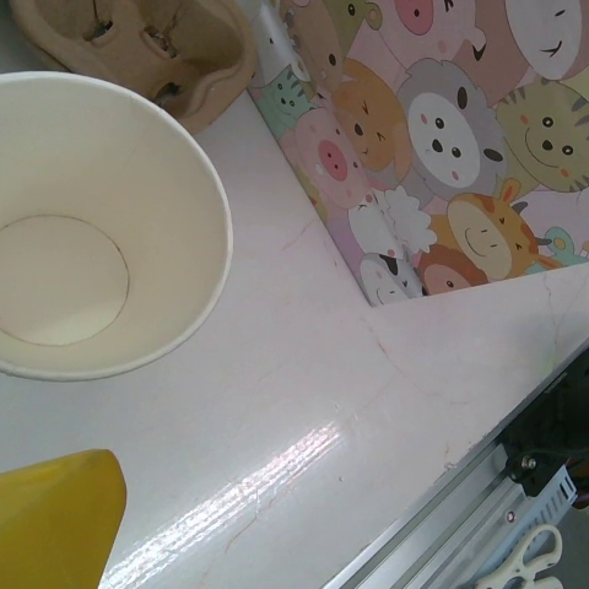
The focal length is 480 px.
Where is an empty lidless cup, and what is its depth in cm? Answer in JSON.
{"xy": [86, 221], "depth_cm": 22.7}
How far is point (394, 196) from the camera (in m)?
0.288
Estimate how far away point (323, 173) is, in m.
0.327
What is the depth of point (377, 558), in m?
0.344
